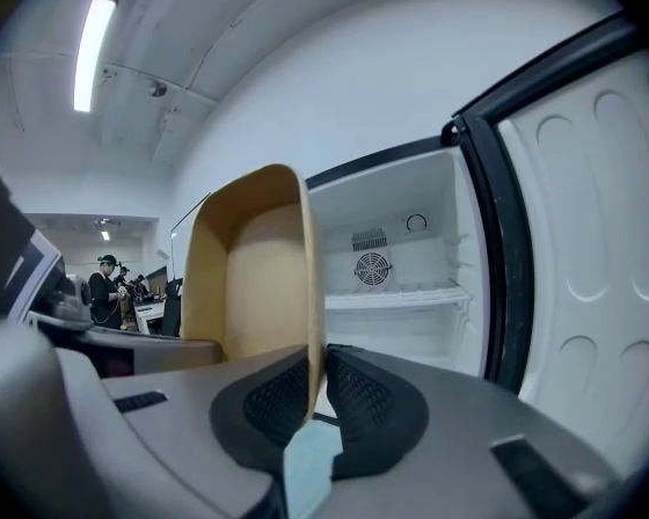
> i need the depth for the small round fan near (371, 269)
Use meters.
0.429
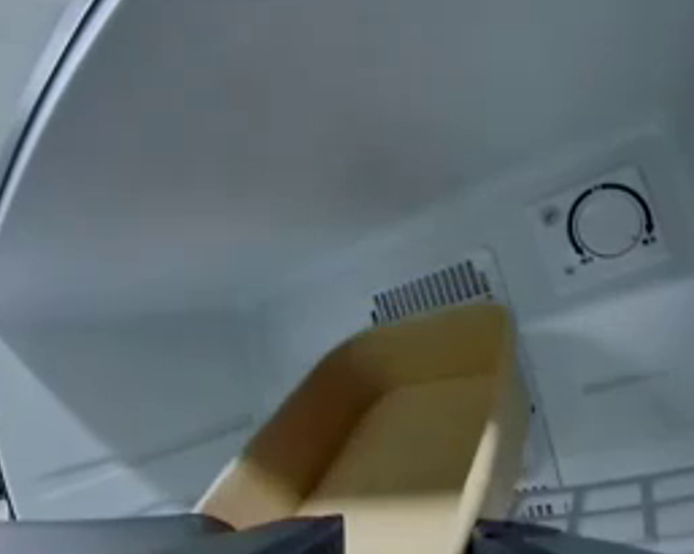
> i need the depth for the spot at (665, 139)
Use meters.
0.170
